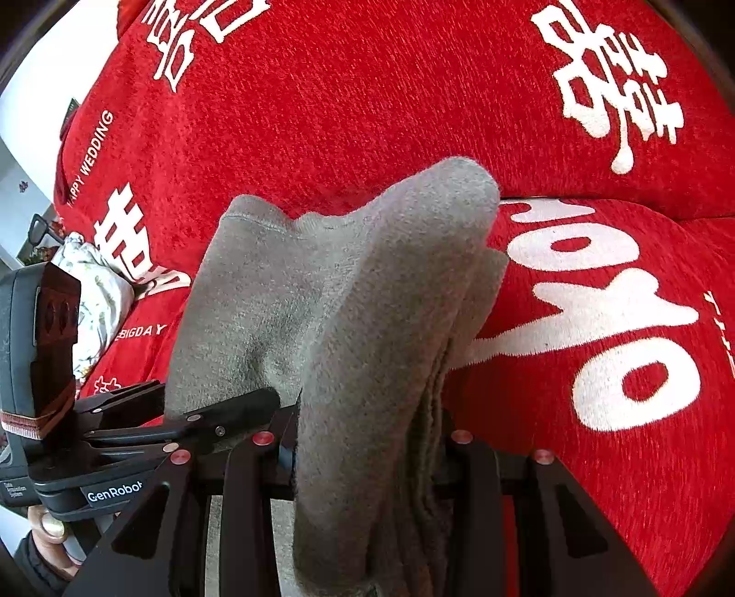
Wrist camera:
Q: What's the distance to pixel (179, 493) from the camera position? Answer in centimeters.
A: 5.0
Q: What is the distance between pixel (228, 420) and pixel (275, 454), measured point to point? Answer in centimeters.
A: 5.4
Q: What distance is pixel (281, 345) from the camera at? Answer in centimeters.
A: 13.8
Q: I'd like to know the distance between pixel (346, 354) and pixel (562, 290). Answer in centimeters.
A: 18.6
